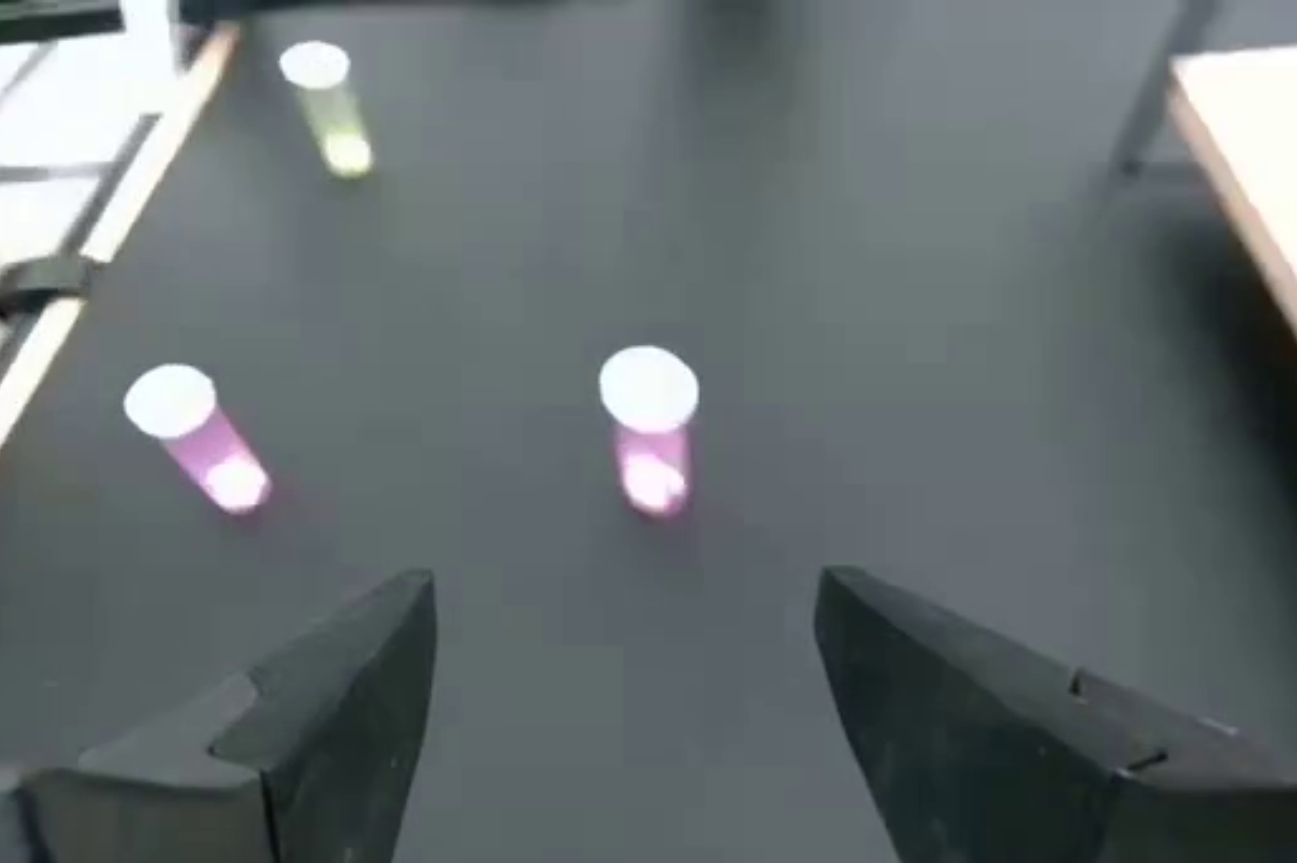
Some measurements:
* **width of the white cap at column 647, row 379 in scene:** 3.0 centimetres
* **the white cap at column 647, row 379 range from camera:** 25.3 centimetres
